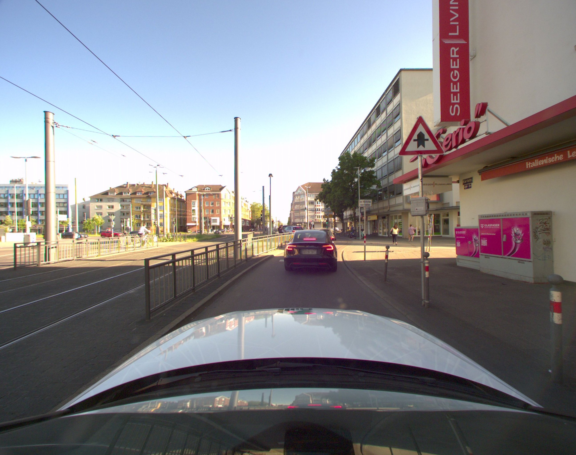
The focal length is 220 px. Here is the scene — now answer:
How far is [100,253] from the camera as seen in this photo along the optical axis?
1323 cm

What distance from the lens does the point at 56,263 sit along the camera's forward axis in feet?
30.8

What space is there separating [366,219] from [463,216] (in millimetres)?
31039

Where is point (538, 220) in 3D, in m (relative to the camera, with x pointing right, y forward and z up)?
(5.96, 5.21, 0.14)

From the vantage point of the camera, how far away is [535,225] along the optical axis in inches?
206

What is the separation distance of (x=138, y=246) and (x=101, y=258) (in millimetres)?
6337

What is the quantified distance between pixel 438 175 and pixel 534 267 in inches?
163

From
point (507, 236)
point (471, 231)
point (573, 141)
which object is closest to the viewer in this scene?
point (573, 141)

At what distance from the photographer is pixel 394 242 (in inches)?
716

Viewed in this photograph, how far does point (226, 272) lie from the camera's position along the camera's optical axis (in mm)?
6766

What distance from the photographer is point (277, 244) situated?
1371 centimetres

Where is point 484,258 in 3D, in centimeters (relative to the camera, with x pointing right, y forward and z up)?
(574, 642, -94)

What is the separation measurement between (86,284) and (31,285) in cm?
142

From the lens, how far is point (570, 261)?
4880 mm

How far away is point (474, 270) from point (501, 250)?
42.9 inches

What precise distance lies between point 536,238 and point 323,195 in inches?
1267

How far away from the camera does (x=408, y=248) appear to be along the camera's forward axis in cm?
1415

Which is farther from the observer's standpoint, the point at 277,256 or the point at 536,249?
the point at 277,256

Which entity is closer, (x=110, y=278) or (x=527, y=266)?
(x=527, y=266)

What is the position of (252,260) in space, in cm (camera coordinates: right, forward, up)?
(-169, 928, -145)

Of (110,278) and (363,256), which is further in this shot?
(363,256)

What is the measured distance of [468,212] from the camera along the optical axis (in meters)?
7.57

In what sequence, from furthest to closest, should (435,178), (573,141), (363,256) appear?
(363,256), (435,178), (573,141)
